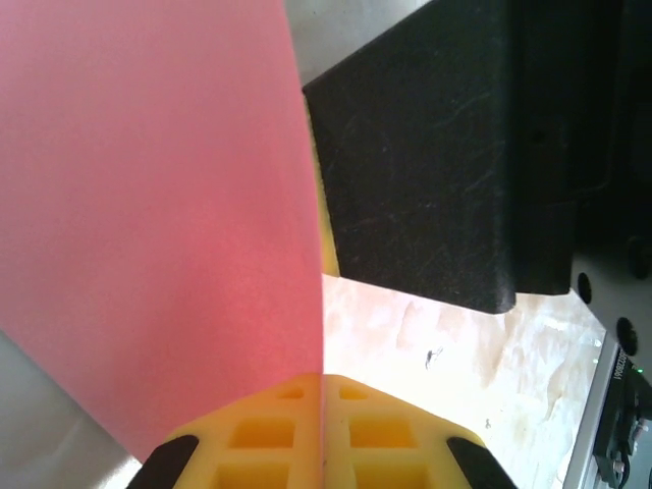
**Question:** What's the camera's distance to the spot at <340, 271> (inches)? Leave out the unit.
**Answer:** 4.8

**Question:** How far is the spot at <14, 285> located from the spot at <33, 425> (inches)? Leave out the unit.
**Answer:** 1.1

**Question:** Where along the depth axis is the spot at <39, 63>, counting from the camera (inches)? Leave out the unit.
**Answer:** 3.0

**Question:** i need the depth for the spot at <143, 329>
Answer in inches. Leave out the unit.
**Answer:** 3.6

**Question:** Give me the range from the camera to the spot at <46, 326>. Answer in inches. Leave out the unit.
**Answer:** 3.1

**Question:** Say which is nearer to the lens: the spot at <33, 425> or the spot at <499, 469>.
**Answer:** spot at <499, 469>

